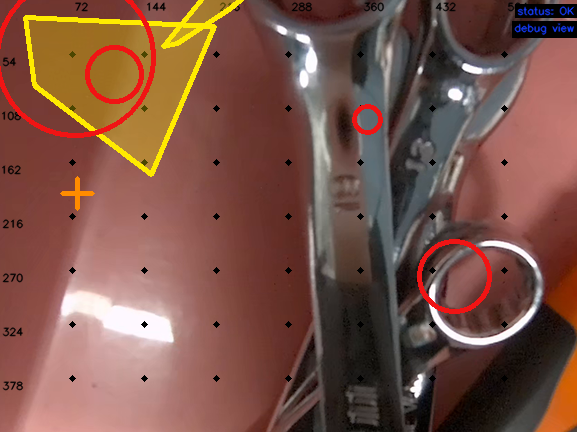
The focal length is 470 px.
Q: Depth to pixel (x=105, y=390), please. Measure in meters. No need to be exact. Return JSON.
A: {"value_m": 0.10}
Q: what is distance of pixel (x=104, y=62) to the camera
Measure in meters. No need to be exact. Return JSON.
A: {"value_m": 0.08}
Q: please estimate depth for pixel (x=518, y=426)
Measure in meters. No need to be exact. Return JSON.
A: {"value_m": 0.08}
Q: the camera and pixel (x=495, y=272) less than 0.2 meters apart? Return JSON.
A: {"value": true}
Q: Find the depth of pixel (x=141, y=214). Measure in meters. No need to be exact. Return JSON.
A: {"value_m": 0.09}
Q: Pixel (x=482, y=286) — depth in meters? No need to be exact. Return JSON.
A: {"value_m": 0.09}
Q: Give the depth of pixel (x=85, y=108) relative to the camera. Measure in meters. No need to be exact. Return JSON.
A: {"value_m": 0.08}
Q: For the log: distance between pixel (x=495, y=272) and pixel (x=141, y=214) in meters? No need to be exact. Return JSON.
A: {"value_m": 0.07}
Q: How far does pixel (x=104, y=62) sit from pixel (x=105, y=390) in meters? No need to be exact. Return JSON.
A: {"value_m": 0.06}
